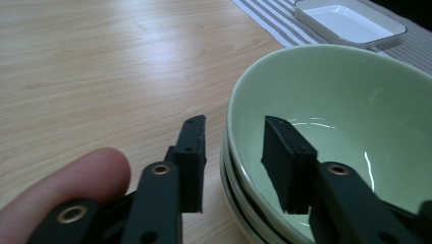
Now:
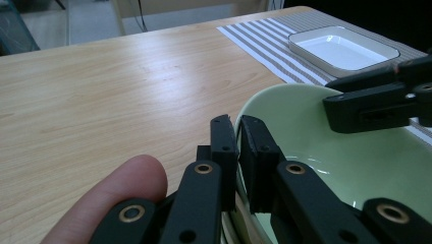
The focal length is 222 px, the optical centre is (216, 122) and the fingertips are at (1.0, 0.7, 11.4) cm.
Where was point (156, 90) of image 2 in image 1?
[153, 51]
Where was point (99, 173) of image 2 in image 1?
[94, 134]
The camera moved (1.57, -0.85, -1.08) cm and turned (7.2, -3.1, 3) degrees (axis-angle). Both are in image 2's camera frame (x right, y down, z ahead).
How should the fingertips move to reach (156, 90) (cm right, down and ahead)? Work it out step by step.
Match in image 1: (153, 51)
Lens distortion: small
With the camera's turn undone = (153, 51) rotated by (-7.2, 3.1, -3) degrees = (165, 84)
Parallax in x = 165 - 156 = 9 px, too small to triangulate
Estimated depth ≈ 32.6 cm
Right of the camera = (x - centre x) * depth / focal length = (156 - 216) * 32.6 / 222 = -8.8 cm
Down from the camera = (y - centre y) * depth / focal length = (90 - 122) * 32.6 / 222 = -4.7 cm
From the fingertips = (right, down, depth) - fingertips = (-8.8, -4.7, 32.6) - (1.0, 0.7, 11.4) = (-9.8, -5.4, 21.2) cm
Between the fingers? no
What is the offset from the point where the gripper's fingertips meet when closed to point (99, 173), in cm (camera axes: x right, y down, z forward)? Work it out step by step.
Match in image 1: (94, 134)
Lens distortion: small
With the camera's turn undone = (94, 134) rotated by (-7.2, 3.1, -3) degrees = (109, 168)
Parallax in x = 109 - 99 = 10 px
Pixels from centre = 109 - 216 = -107 px
Depth = (focal length * move right - pixels from centre * move ahead) / parallax = (222 * 1.57 - (-107) * (-1.08)) / 10 = (348.54 - 115.56) / 10 = 232.98 / 10 = 23.3 cm
Right of the camera = (x - centre x) * depth / focal length = (99 - 216) * 23.3 / 222 = -12.3 cm
Down from the camera = (y - centre y) * depth / focal length = (173 - 122) * 23.3 / 222 = 5.4 cm
From the fingertips = (right, down, depth) - fingertips = (-12.3, 5.4, 23.3) - (1.0, 0.7, 11.4) = (-13.3, 4.7, 11.9) cm
Between the fingers? no
